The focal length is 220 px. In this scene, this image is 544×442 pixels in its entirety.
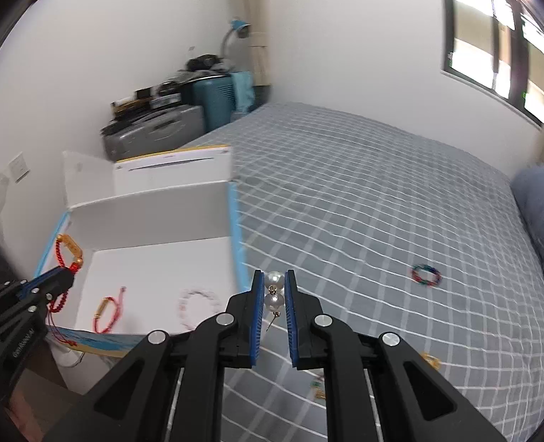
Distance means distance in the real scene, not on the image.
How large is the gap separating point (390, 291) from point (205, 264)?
0.31 meters

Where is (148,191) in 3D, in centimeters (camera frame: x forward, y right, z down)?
(30.9, -19.7, -4.8)

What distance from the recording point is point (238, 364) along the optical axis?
0.201ft

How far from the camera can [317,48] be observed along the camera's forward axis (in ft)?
2.95

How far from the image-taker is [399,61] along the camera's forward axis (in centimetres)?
72.3

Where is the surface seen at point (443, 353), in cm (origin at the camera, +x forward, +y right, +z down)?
(20.7, 25.7, 20.0)

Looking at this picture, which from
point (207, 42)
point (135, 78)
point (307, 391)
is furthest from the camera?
point (207, 42)

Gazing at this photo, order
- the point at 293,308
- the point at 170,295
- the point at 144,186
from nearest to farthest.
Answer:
the point at 293,308 < the point at 170,295 < the point at 144,186

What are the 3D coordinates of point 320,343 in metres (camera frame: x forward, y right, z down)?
(0.066, 0.017, 0.042)

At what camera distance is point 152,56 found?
0.73m

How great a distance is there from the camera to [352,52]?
823 millimetres

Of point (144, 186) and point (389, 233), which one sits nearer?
point (389, 233)

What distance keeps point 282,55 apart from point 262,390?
1.43m

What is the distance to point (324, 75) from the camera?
98.2cm

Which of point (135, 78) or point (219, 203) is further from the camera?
point (135, 78)

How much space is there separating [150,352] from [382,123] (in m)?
1.23

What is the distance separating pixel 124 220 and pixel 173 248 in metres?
0.11

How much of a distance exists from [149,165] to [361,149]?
0.75 metres

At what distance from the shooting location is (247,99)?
105.8cm

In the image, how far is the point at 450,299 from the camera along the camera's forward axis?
0.921 feet

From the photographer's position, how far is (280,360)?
0.24 meters

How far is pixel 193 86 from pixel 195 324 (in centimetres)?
103.1

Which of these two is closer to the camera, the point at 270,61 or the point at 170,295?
the point at 170,295
